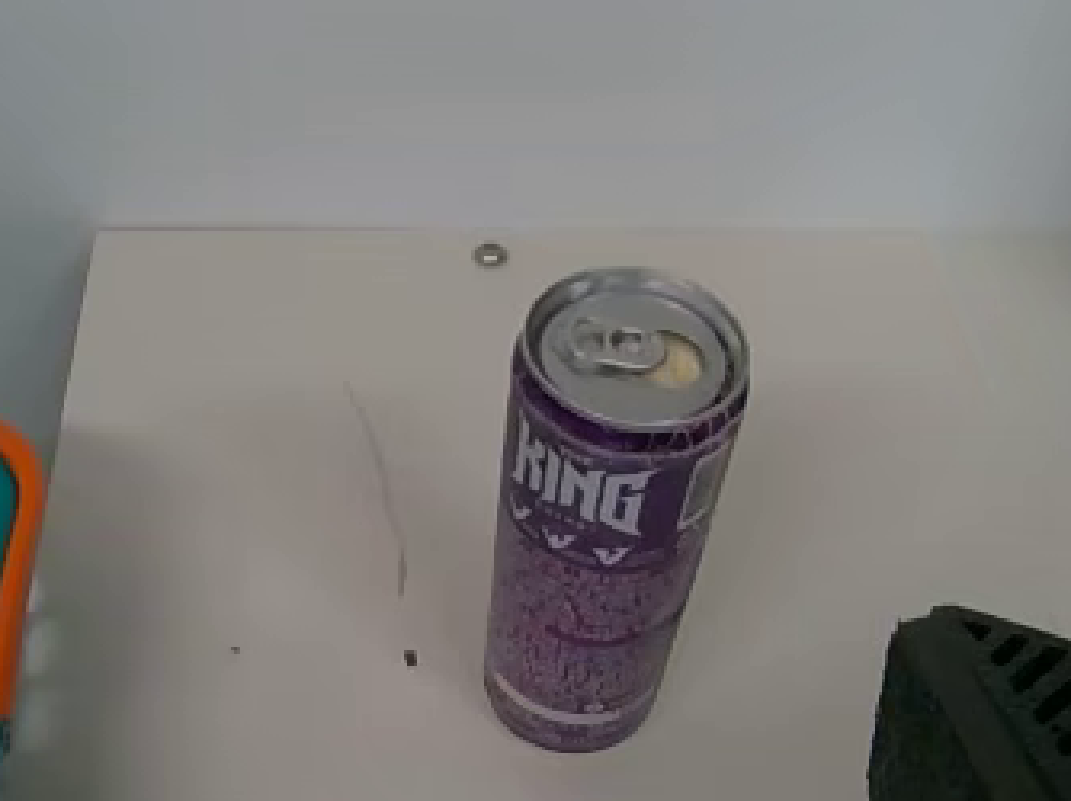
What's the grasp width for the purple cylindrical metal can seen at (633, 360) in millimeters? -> about 54 mm
